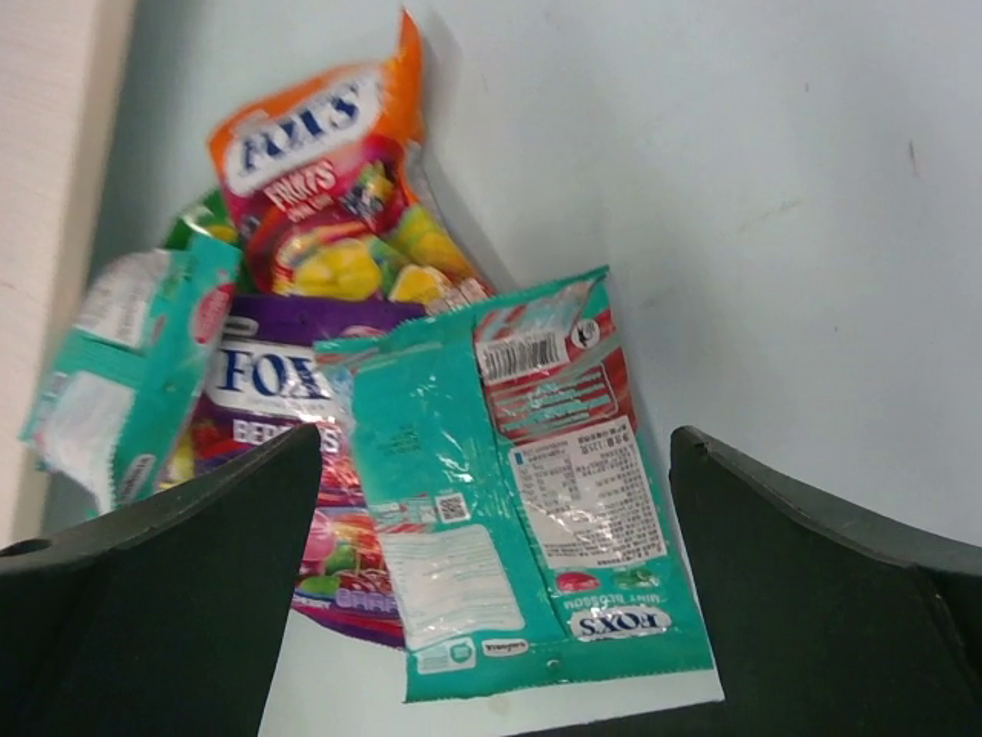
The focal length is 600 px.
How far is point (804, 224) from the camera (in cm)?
22.7
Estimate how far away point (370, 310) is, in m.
0.268
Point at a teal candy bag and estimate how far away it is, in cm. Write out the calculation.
Location: (519, 510)
Edges: (462, 310), (560, 681)
Apparent span = sqrt((560 - 462)^2 + (681 - 310)^2) = 384 px
Actual span: about 16.3 cm
Distance from the camera = focal length * actual span / apparent span = 600 * 16.3 / 384 = 25.5 cm
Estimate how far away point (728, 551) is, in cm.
11.2
